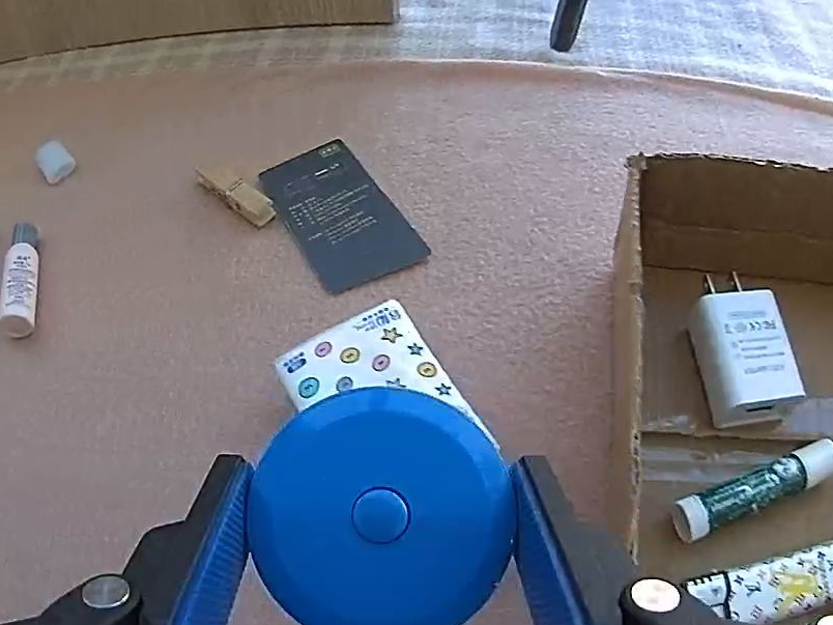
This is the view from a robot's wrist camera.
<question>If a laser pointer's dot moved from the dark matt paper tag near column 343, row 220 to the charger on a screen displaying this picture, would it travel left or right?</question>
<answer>right</answer>
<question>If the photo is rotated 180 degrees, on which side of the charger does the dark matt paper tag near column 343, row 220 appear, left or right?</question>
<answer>right</answer>
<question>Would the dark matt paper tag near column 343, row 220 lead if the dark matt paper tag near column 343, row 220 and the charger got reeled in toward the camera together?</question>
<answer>no</answer>
